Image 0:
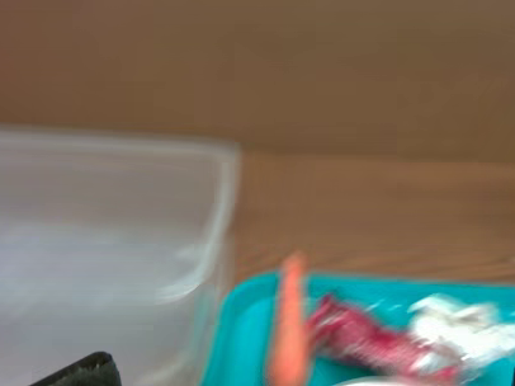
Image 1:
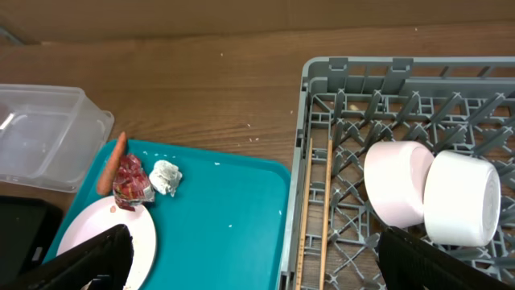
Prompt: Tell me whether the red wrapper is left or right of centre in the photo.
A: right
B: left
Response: B: left

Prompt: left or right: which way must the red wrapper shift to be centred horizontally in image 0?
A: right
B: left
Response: B: left

